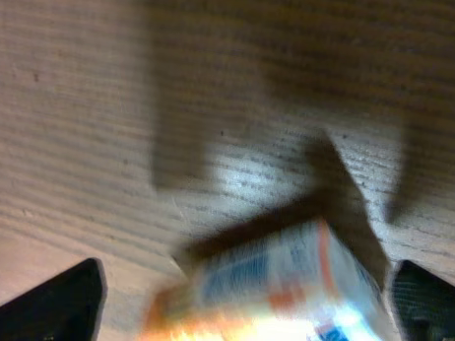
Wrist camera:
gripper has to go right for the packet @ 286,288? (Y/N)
Y.
